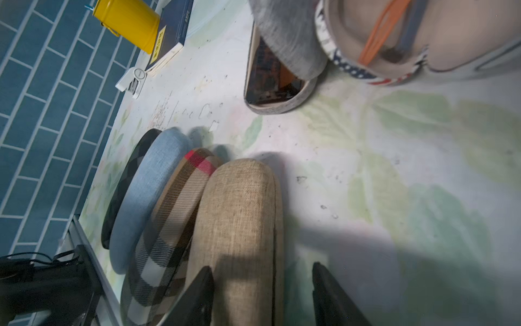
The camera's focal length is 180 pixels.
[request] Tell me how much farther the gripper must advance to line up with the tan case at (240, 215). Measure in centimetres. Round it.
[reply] 2 centimeters.
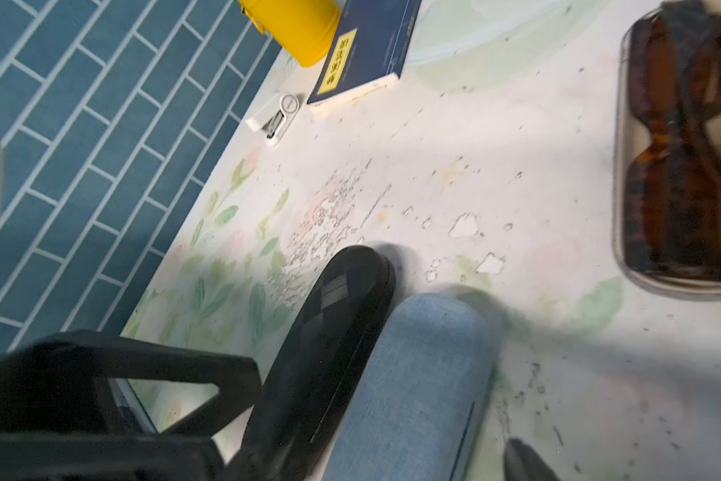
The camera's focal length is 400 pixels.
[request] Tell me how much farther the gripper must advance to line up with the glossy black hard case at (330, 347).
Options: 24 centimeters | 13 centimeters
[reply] 13 centimeters
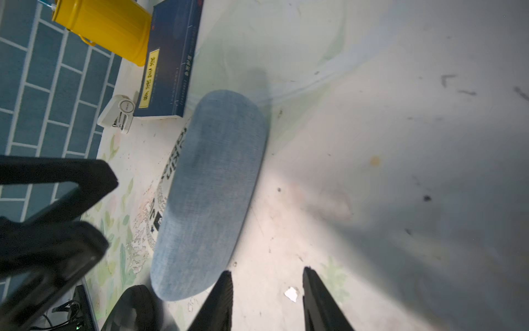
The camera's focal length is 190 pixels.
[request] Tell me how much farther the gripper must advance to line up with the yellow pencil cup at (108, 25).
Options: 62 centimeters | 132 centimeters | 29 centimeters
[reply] 29 centimeters
